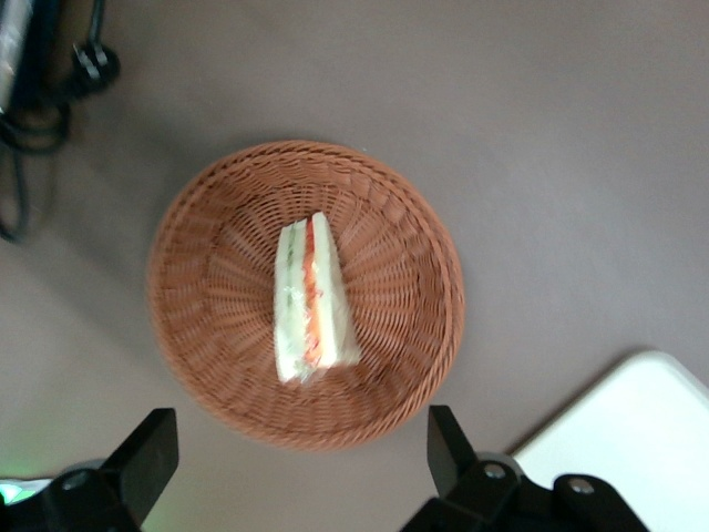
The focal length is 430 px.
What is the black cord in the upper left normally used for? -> Carrying electricity or signals
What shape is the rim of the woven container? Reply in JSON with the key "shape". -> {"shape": "round"}
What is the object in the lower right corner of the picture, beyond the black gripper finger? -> It is a flat white object with a rounded corner, only partly in view.
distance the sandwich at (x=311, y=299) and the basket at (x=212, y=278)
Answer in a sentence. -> The distance is about 14.4 cm.
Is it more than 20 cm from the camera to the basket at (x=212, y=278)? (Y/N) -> Y.
